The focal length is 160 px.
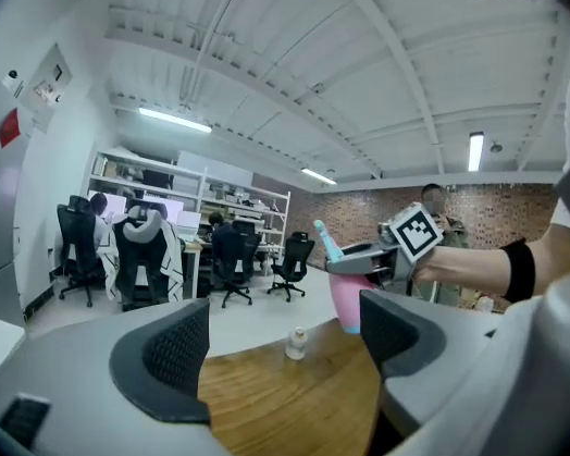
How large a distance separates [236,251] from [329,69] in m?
2.376

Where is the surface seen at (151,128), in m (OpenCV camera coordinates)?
(-2.574, -1.872, 2.310)

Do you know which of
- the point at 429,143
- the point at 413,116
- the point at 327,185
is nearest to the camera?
the point at 413,116

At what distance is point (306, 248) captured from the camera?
248.3cm

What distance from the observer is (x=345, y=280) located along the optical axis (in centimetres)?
25.6

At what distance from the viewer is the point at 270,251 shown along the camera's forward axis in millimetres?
3309

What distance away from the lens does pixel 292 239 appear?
2.466 metres

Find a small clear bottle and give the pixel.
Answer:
(296, 345)

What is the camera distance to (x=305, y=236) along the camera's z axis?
2505 mm

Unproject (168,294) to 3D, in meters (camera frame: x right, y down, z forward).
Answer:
(-0.955, 0.560, 1.142)

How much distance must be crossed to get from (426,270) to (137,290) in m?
1.627

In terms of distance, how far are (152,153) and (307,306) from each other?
4409mm

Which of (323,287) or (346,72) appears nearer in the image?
(346,72)

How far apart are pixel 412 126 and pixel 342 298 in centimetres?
281.1

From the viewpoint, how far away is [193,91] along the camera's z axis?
1715 mm

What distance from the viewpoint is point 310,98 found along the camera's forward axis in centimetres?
179.7

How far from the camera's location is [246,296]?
2136mm

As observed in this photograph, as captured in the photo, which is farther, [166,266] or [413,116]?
[413,116]
